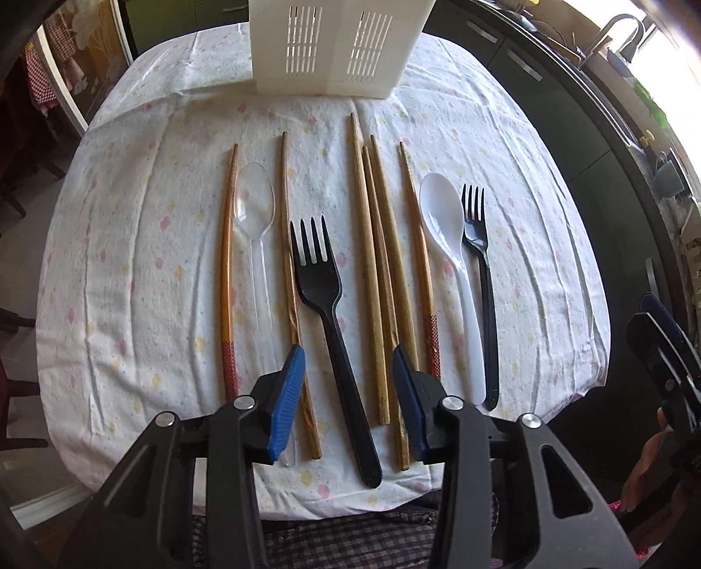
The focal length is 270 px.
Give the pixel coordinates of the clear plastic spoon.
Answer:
(255, 210)

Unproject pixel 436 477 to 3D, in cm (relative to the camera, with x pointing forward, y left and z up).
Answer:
(14.0, -5.9, -12.7)

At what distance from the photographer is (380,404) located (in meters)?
0.15

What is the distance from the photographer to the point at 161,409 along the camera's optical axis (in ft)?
0.40

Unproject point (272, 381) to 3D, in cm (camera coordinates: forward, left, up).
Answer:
(8.9, 2.7, -3.3)

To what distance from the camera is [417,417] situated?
0.08 m

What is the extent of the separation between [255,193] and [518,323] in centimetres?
21.9

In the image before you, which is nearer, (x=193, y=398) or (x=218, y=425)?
(x=218, y=425)

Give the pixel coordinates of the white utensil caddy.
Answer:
(338, 48)

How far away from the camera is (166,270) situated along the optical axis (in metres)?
0.15

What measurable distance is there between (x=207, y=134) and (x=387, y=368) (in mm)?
227

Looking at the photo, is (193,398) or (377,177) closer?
(193,398)

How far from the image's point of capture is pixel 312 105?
0.655ft

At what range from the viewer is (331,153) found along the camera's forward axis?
19.0 centimetres

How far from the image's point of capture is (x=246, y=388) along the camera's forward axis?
0.456ft

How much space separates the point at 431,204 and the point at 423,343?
0.10 metres

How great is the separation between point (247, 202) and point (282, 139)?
2.46 inches

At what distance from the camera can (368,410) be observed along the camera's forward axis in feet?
0.48
